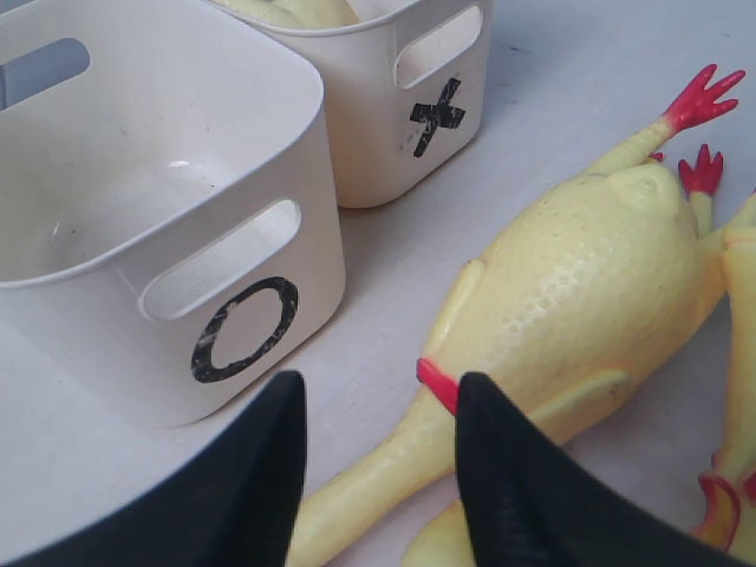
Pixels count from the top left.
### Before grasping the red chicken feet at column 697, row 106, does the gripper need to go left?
No.

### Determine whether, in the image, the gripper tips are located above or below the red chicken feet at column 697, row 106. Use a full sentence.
In the image, the gripper tips are below the red chicken feet at column 697, row 106.

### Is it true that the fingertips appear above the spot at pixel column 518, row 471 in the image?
Yes.

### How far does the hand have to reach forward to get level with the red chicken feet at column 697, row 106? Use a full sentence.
To be level with the red chicken feet at column 697, row 106, the gripper must still advance 8.1 inches.

